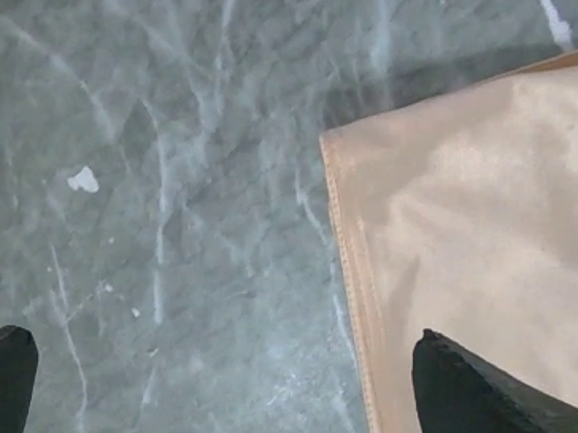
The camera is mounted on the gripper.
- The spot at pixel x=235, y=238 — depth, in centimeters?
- The camera is 28.1 centimeters from the spot at pixel x=235, y=238.
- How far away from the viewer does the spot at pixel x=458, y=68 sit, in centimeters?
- Estimated at 25.2 centimeters.
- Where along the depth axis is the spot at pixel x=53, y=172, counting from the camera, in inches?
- Close to 11.0 inches.
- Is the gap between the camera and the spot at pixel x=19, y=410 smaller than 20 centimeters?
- yep
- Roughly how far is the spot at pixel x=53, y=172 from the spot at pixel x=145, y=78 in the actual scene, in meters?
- Approximately 0.057 meters.
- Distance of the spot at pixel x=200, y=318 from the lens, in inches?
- It's about 11.6 inches away.
